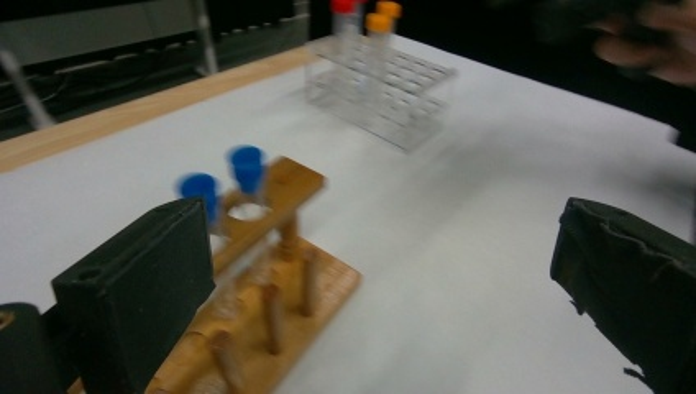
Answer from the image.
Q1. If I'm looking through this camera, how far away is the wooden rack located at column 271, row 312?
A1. It's about 175 mm away.

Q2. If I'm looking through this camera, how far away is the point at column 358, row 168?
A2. It's about 363 mm away.

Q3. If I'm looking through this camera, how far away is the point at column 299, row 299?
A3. It's about 230 mm away.

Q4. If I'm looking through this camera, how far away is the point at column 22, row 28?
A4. It's about 1246 mm away.

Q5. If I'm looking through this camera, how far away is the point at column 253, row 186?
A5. It's about 170 mm away.

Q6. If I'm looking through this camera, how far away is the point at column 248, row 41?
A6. It's about 2266 mm away.

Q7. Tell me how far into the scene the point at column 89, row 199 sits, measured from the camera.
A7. The point at column 89, row 199 sits about 304 mm away.

